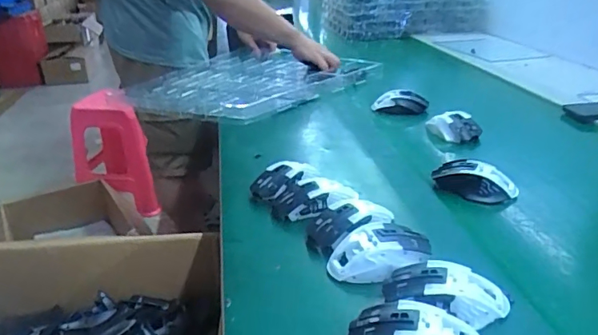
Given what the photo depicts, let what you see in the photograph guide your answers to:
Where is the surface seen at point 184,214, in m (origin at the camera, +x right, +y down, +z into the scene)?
(-0.376, 0.155, 1.606)

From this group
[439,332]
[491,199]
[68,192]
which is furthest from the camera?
[68,192]

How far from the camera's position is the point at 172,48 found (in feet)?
4.605

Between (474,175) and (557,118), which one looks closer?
(474,175)

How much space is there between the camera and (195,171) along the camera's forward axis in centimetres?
149.2

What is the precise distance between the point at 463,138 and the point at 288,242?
405 mm

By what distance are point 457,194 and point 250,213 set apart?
0.947 feet

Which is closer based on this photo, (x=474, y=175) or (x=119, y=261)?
(x=474, y=175)

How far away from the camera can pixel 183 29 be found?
1496mm

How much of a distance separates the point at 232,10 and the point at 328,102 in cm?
35.1

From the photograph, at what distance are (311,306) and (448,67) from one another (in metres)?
0.982

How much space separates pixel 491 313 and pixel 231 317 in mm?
251

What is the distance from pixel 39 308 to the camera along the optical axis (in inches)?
31.69

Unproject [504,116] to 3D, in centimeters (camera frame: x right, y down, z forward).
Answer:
(41.4, -10.3, 98.1)

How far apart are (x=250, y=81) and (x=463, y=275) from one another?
0.812m

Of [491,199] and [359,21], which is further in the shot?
[359,21]

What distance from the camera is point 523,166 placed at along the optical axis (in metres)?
0.860

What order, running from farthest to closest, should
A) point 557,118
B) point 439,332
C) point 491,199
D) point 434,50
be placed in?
point 434,50 → point 557,118 → point 491,199 → point 439,332

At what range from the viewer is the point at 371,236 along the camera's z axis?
1.777ft

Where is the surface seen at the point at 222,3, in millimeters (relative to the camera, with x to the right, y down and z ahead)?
(-187, -398, 1183)

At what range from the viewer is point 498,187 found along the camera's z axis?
0.651 meters

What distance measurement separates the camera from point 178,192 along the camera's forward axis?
1.565 metres

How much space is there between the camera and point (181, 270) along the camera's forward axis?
79.6cm
